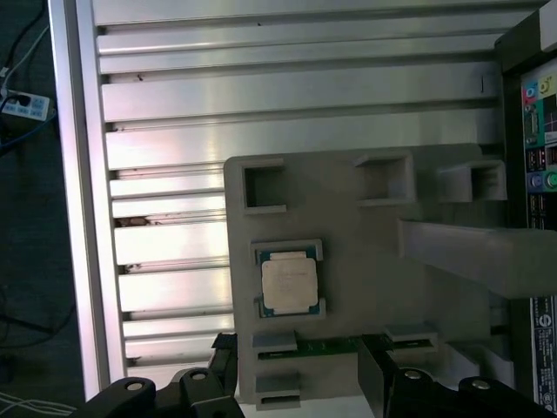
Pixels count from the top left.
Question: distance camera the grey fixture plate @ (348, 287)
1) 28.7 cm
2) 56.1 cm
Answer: 1) 28.7 cm

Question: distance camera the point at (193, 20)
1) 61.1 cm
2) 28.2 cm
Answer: 2) 28.2 cm

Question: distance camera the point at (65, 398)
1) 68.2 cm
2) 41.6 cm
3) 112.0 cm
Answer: 3) 112.0 cm

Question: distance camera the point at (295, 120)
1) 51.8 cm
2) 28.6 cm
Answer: 2) 28.6 cm

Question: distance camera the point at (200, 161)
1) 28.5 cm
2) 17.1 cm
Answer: 1) 28.5 cm

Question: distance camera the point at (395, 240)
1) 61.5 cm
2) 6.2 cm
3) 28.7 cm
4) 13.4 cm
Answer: 3) 28.7 cm

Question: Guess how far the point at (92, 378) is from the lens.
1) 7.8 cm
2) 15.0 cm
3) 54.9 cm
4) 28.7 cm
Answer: 4) 28.7 cm

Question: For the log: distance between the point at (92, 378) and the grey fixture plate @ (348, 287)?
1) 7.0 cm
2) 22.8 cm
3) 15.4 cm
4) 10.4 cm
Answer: 2) 22.8 cm

